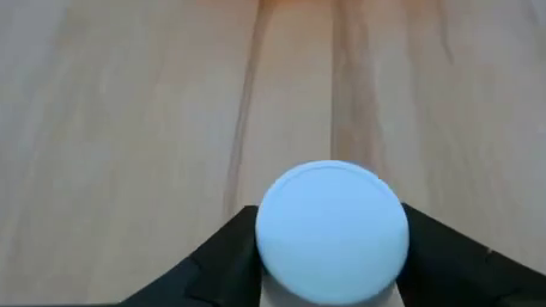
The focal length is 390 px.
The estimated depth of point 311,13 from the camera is 23.5 centimeters.
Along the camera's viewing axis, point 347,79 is 21.0 centimeters out.
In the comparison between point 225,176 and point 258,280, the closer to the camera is point 258,280.
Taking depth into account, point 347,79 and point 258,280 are 14.5 centimeters apart.
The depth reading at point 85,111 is 18.8 centimeters.
